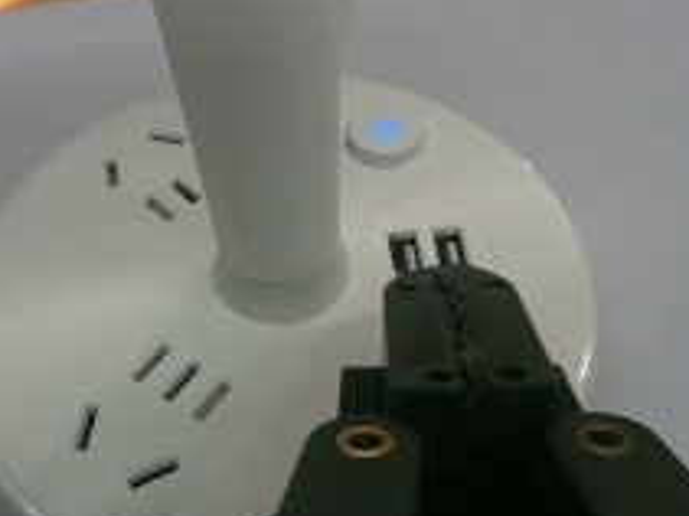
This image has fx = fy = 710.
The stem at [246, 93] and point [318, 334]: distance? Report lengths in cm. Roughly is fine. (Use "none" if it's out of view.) 5 cm.
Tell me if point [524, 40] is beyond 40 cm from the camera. Nope.
